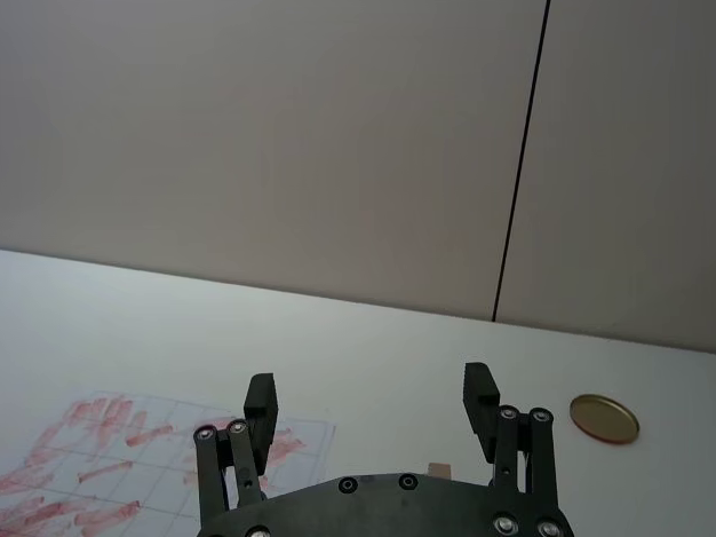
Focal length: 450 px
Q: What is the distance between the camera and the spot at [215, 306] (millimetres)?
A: About 638 millimetres
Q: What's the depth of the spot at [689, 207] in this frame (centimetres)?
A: About 55 centimetres
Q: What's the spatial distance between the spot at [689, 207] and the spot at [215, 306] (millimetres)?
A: About 634 millimetres
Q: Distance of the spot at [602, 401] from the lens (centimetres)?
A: About 51 centimetres
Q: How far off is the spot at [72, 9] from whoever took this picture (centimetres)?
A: About 62 centimetres
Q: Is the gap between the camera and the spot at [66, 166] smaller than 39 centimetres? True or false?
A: False
